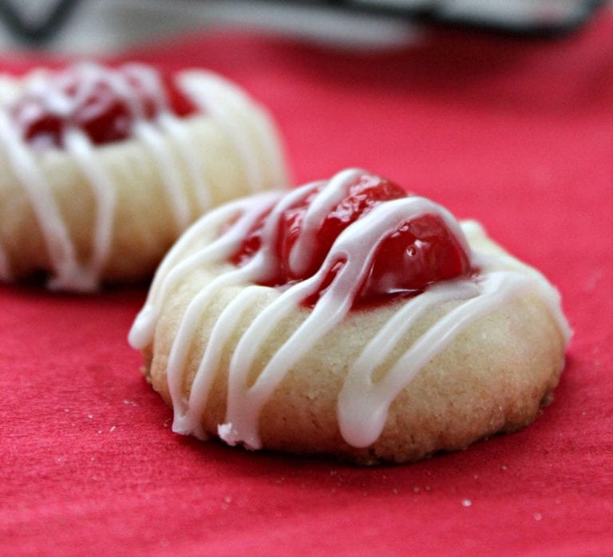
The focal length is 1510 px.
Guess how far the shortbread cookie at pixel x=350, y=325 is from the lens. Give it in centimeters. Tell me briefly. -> Its depth is about 17.0 centimetres.
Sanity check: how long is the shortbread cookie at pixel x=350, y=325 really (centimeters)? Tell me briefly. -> Around 4.9 centimetres, longest side.
